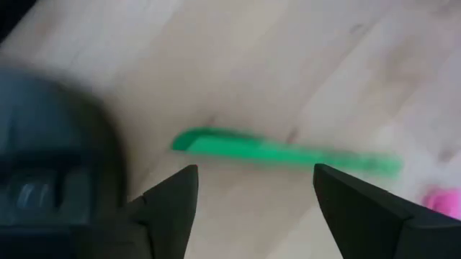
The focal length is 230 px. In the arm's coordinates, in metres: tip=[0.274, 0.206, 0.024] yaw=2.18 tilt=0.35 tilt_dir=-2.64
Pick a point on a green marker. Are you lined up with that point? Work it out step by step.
Green marker: pixel (284, 152)
Where the gripper would land: (247, 163)
Error right in the picture: about 0.023 m
Error up in the picture: about 0.006 m
Picture right, in the arm's axes = (cos(yaw), sin(yaw)) = (cos(2.18), sin(2.18)) = (-0.572, 0.820)
Picture up, in the arm's axes = (-sin(yaw), cos(yaw)) = (-0.820, -0.572)
Move = error right * picture right + error up * picture up = 0.023 * (-0.572, 0.820) + 0.006 * (-0.820, -0.572) = (-0.018, 0.015) m
New position = tip + move = (0.274, 0.206) + (-0.018, 0.015) = (0.256, 0.221) m
Distance to move = sqrt((-0.018)^2 + 0.015^2) = 0.023 m
Lined up (within 0.02 m)? 0.023 >= 0.02, so no
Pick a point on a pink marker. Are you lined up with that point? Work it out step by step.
Pink marker: pixel (443, 199)
Where the gripper would land: (247, 163)
Error right in the picture: about 0.117 m
Error up in the picture: about -0.022 m
Picture right, in the arm's axes = (cos(yaw), sin(yaw)) = (cos(2.18), sin(2.18)) = (-0.572, 0.820)
Picture up, in the arm's axes = (-sin(yaw), cos(yaw)) = (-0.820, -0.572)
Move = error right * picture right + error up * picture up = 0.117 * (-0.572, 0.820) + (-0.022) * (-0.820, -0.572) = (-0.049, 0.109) m
New position = tip + move = (0.274, 0.206) + (-0.049, 0.109) = (0.225, 0.315) m
Distance to move = sqrt((-0.049)^2 + 0.109^2) = 0.120 m
Lined up (within 0.02 m)? 0.120 >= 0.02, so no
